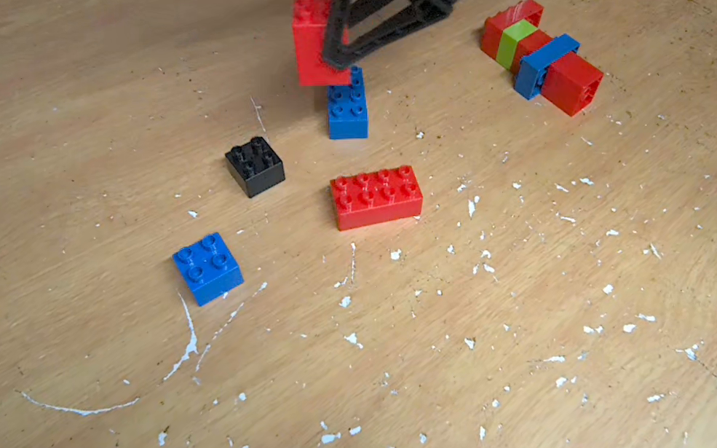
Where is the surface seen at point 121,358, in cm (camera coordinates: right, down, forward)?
(-14.1, 7.6, 30.6)

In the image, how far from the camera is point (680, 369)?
0.304 meters

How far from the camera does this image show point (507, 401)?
0.959ft

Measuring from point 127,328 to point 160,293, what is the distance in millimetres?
27

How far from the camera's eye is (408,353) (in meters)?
0.308

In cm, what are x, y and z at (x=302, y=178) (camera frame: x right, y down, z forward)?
(-4.1, -3.3, 38.6)

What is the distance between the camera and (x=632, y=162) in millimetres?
405

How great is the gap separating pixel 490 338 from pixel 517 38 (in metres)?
0.273

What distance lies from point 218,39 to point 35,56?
155 mm

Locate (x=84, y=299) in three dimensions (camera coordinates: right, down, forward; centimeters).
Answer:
(-17.3, 4.6, 32.7)

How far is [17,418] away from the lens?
0.287 m

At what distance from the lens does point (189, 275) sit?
31.2 centimetres

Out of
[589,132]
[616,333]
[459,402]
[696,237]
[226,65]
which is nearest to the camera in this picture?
[459,402]

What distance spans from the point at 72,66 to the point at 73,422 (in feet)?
0.982

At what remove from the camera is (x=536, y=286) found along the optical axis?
1.103 ft

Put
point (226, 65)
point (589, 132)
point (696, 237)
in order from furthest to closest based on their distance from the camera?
point (226, 65) > point (589, 132) > point (696, 237)

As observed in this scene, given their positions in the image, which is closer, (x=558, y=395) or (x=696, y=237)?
(x=558, y=395)

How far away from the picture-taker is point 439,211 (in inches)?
14.61

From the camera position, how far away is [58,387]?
11.67 inches

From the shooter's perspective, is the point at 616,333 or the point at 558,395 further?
the point at 616,333

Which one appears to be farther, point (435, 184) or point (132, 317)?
point (435, 184)

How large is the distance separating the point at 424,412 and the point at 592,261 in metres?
0.168

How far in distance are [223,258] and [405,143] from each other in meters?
0.176
